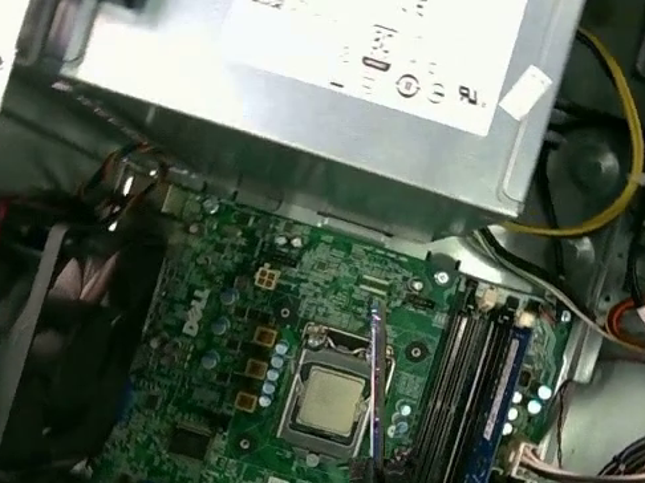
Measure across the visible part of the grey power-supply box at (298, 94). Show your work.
True size ~ 12.0 cm
Edge pixels: (125, 94), (554, 94)
Size in pixels = 554 - 125 = 429 px
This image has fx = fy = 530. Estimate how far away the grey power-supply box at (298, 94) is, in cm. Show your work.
Depth = focal length * true size / size in pixels = 530 * 12.0 / 429 = 14.8 cm
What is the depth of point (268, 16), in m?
0.145
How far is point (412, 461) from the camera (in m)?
0.286
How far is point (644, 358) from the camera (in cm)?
30.6
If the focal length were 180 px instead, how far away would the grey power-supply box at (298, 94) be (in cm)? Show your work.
Depth = focal length * true size / size in pixels = 180 * 12.0 / 429 = 5.0 cm
